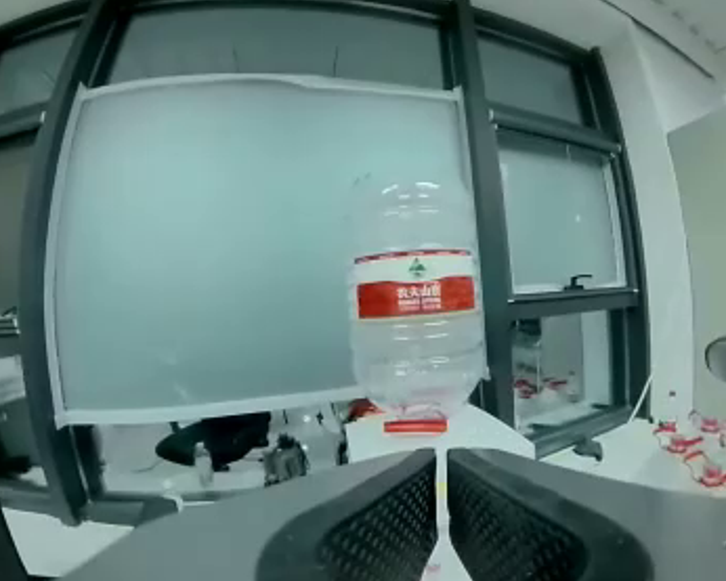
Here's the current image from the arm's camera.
Q1. Measure the straight-line distance from the spot at pixel (523, 280) to the spot at pixel (540, 277). In mm, please. Answer in JSON.
A1. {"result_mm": 91}

Q2. Measure the straight-line distance from the spot at pixel (569, 300) to the spot at pixel (586, 147). In mm, please. Answer in JSON.
A2. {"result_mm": 775}

Q3. Measure the straight-line distance from the spot at pixel (462, 433) to the spot at pixel (309, 399). In mm, please. Answer in JSON.
A3. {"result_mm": 667}

Q4. Quick one: the spot at pixel (586, 147) nearer the lens than the spot at pixel (462, 433)? Answer in JSON.
A4. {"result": false}

Q5. Which of the spot at pixel (372, 185) or the spot at pixel (523, 280) is the shorter distance from the camera? Answer in JSON.
A5. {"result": "spot at pixel (372, 185)"}

Q6. How far away from the viewer does the spot at pixel (540, 277) sit (mm)? Answer in JSON.
A6. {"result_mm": 1159}

Q7. Estimate the camera's range to the spot at pixel (309, 399). In mm, please. Answer in JSON.
A7. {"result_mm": 1036}

